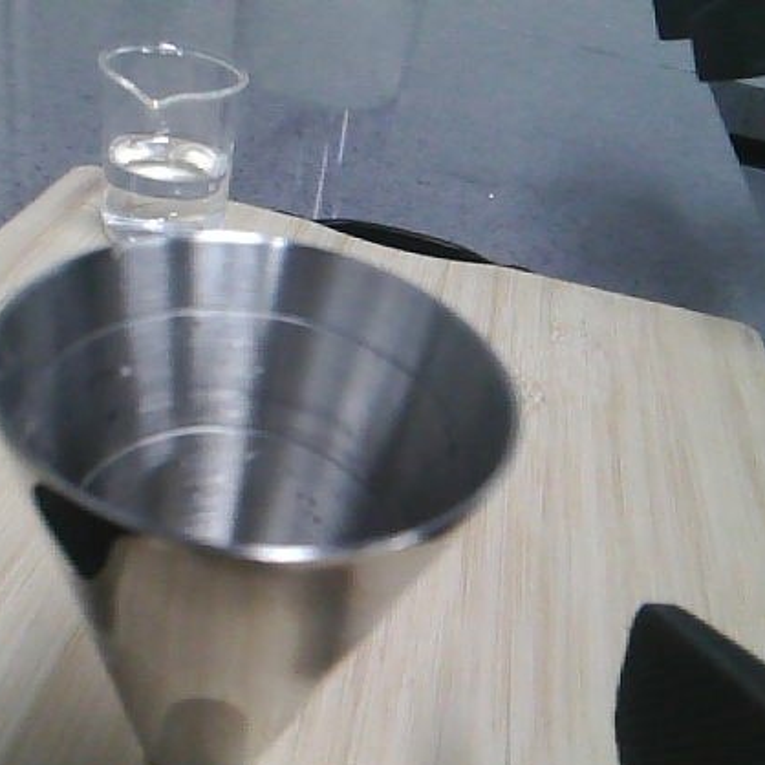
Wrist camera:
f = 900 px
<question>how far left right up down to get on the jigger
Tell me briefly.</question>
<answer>Approximately 0.4 cm to the left and 3.2 cm up.</answer>
